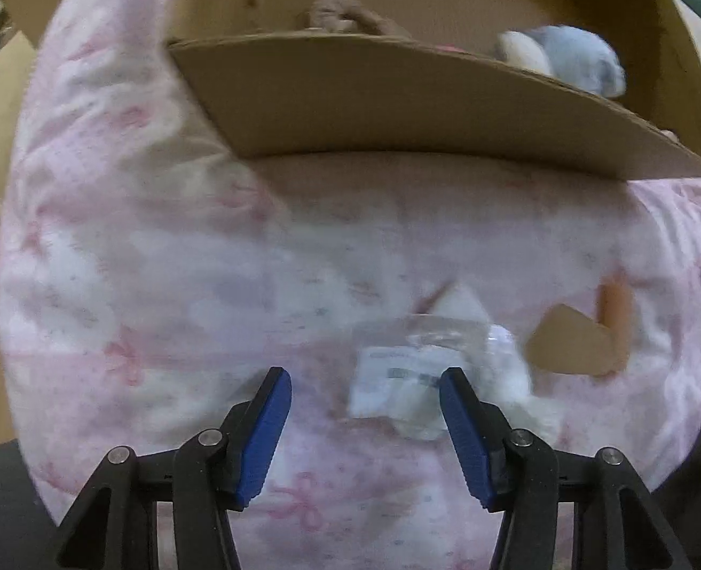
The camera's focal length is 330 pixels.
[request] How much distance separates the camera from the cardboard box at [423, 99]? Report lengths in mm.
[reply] 81mm
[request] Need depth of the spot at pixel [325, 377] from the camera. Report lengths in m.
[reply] 0.125m
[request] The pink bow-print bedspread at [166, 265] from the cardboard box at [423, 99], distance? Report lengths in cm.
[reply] 11.1cm
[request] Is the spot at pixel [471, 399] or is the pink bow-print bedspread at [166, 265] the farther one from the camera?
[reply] the pink bow-print bedspread at [166, 265]
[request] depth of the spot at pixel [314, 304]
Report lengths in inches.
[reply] 5.0in
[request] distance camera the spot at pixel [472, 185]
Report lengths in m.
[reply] 0.141m
